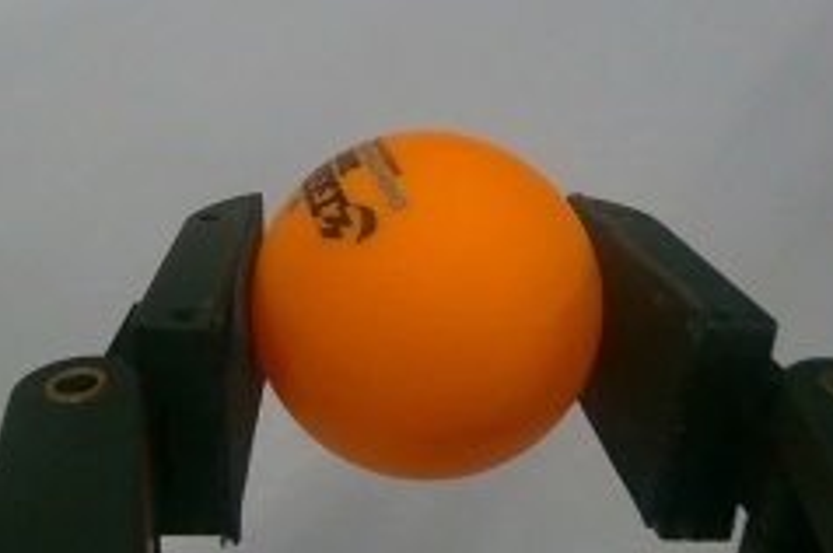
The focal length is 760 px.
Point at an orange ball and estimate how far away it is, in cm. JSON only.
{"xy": [425, 274], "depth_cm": 8.0}
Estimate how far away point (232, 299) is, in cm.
8.5
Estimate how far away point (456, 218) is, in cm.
8.3
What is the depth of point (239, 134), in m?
0.215
